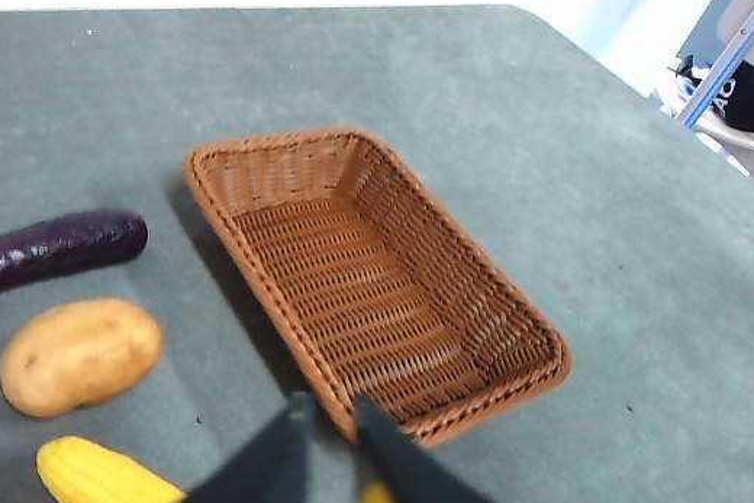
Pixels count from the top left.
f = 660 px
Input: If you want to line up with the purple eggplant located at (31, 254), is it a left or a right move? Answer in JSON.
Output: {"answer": "left"}
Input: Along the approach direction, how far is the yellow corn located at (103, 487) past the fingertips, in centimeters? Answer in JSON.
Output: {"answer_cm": 17}
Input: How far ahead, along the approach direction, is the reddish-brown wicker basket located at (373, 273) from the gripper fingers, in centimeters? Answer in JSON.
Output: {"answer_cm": 41}
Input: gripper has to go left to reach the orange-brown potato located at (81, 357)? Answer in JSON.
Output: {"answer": true}
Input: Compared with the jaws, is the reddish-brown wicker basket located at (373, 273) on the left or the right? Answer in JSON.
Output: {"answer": "right"}
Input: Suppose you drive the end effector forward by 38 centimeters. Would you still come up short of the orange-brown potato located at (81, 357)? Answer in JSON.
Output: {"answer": false}
